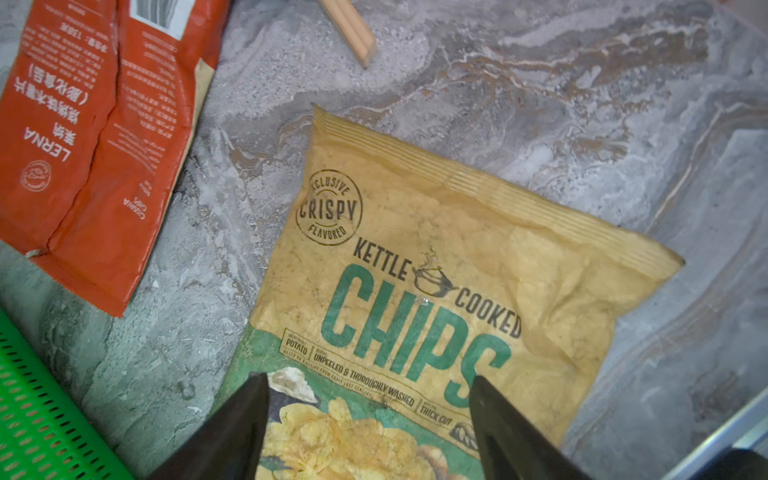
To put the orange-red bag at column 94, row 144 at the image centre by turning the camera, should the camera turn right or left?
Answer: left
Sliding the orange-red bag at column 94, row 144 straight sideways out of the frame, which way is the longer trip, left or right?
Answer: right
